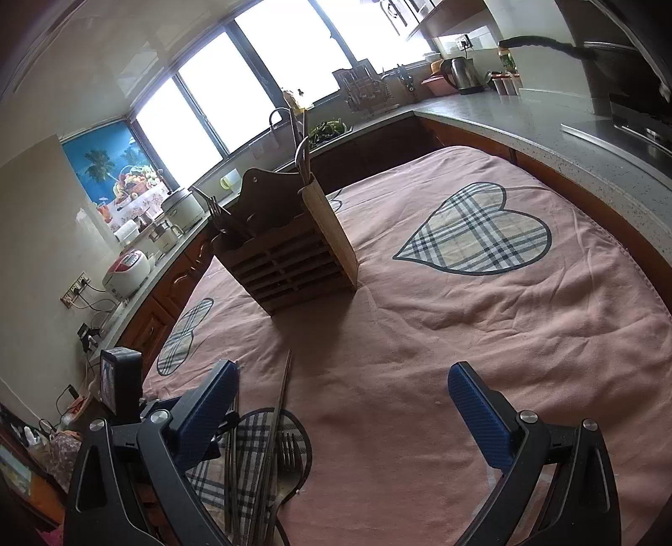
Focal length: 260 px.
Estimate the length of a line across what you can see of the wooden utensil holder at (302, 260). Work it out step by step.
True span ≈ 15.4 cm
Edge pixels: (244, 288), (342, 229)
Apparent span = sqrt((342 - 244)^2 + (288 - 229)^2) = 114 px
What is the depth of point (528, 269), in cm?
20.2
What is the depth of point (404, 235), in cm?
35.7
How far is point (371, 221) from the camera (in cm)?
43.1
